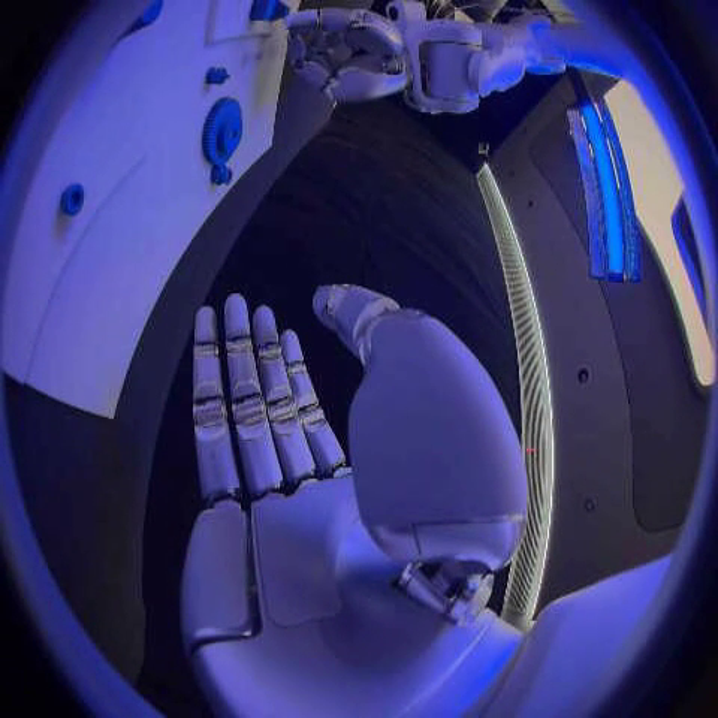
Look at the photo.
Which would the camera see as farther away: point (199, 243) or point (494, 217)?
point (494, 217)
Which has the larger depth value, point (253, 183) or point (184, 231)?
point (253, 183)
How far from point (503, 195) is point (199, 243), in centimeters? A rough figure will do. Just the number.
232
whether point (503, 195) is farther from the viewer than point (192, 262)
yes
36 cm: is point (238, 150) farther than that from the camera?
no
What distance is there between point (184, 231) and point (238, 150), in centimeters? A rough figure will do. Just the number.
12
Can you estimate how far point (494, 217) is from point (192, 262), in centimeters? A rough figure will do. Just the number.
220
